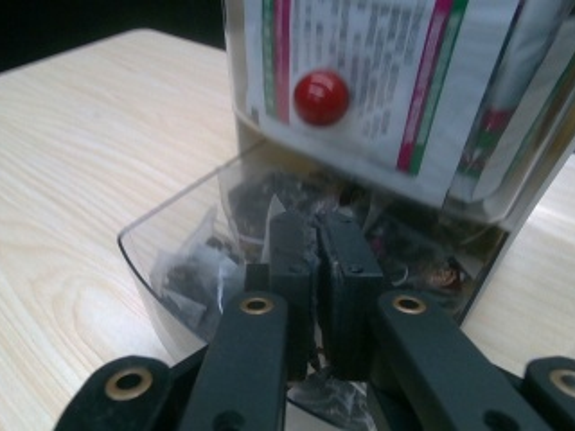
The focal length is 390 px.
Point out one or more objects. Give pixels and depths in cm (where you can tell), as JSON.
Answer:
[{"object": "clear tray", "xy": [162, 257]}, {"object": "tea sachets", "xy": [202, 270], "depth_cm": 15.4}, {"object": "red knob", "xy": [322, 97], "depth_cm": 11.4}]

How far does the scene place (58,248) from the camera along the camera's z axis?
0.255 meters

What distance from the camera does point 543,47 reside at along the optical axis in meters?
0.095

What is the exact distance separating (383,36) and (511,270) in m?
0.202

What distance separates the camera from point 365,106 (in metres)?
0.120

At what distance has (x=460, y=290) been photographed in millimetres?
171

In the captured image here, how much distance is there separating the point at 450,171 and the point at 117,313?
0.191 metres

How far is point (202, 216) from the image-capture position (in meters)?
0.179

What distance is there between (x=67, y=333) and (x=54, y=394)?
0.034 metres

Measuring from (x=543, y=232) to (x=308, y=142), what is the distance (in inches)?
8.58

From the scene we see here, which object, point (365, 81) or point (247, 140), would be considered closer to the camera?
point (365, 81)

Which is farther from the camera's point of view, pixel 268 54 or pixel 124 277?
pixel 124 277

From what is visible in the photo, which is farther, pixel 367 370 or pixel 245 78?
pixel 245 78

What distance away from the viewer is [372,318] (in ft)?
0.243

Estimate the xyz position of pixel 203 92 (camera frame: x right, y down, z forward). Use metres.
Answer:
(-0.091, -0.134, 0.420)

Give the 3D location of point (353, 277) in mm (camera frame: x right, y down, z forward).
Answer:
(13, 12, 77)

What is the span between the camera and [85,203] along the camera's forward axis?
0.288 meters

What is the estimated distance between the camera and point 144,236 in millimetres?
156
